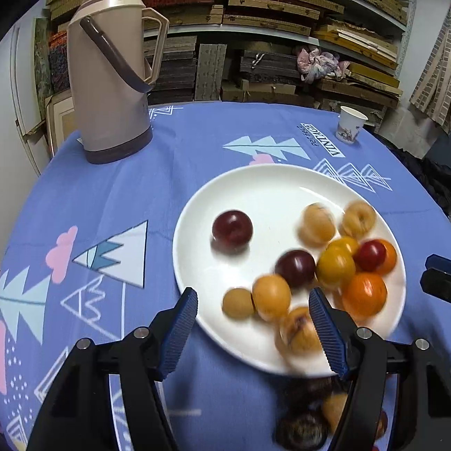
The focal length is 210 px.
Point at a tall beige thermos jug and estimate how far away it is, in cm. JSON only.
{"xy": [101, 105], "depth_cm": 23.8}
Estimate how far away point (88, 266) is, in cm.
19.2
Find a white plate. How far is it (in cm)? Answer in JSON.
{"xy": [273, 193], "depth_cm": 28.2}
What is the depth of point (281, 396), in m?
0.15
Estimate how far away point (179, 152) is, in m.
0.35
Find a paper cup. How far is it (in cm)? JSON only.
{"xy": [352, 119], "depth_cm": 41.9}
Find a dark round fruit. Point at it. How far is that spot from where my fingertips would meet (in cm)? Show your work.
Where the fingertips would meet: at (253, 291), depth ~ 13.1 cm
Dark round fruit: at (296, 265), depth ~ 18.3 cm
Forward = object depth - fingertip depth = 18.3 - 13.1 = 5.2 cm
Right of the fingertips ~ 3.7 cm
Down from the fingertips ~ -0.9 cm
Straight-line distance = sqrt(forward**2 + right**2 + down**2) = sqrt(5.2**2 + 3.7**2 + (-0.9)**2) = 6.4 cm
